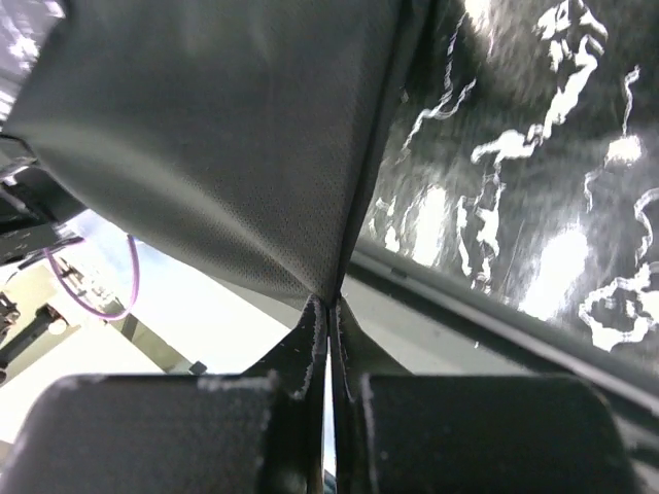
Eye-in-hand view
**Question:** How far away from the viewer does the spot at pixel column 309, row 227 sit? I need it in m.
**Answer:** Roughly 0.150m.

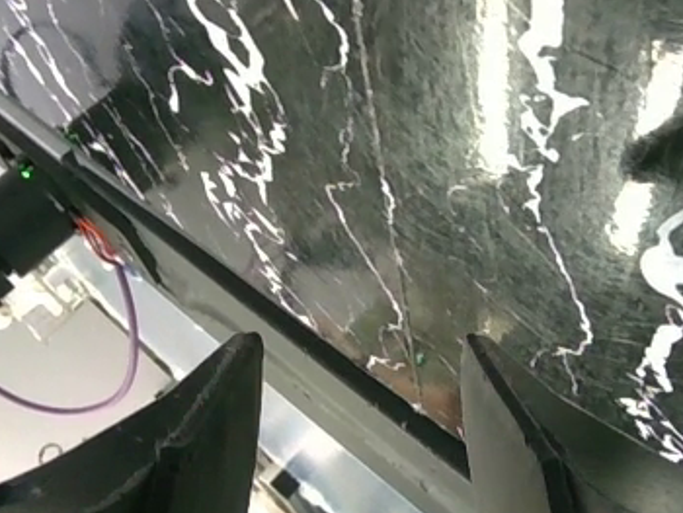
**Question:** How far away from the viewer does the spot at pixel column 155, row 434 sit? I need it in m.
**Answer:** Roughly 0.094m.

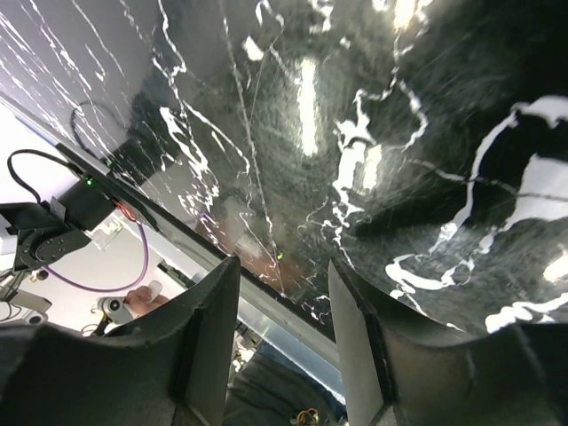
**Question:** How far away from the viewer does the spot at pixel column 502, row 236 sit? I need it in m.
**Answer:** Roughly 0.089m.

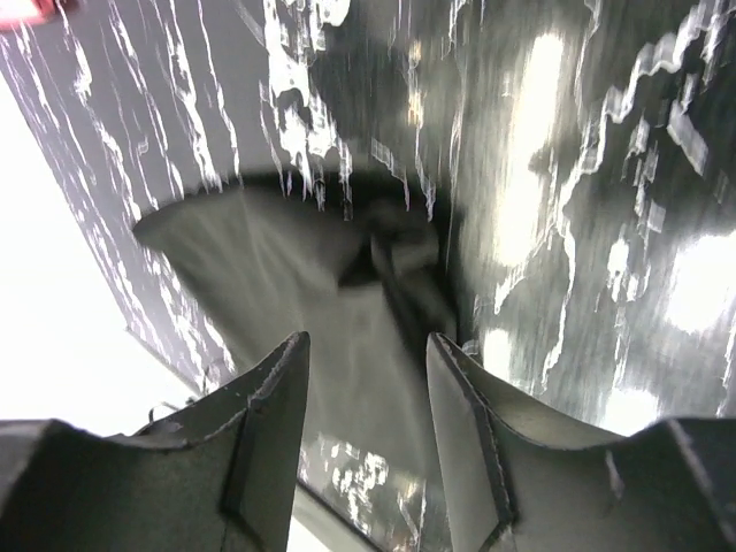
**Question:** How far away from the viewer does the spot at pixel column 585, row 388 sit? I need it in m.
**Answer:** Roughly 0.197m.

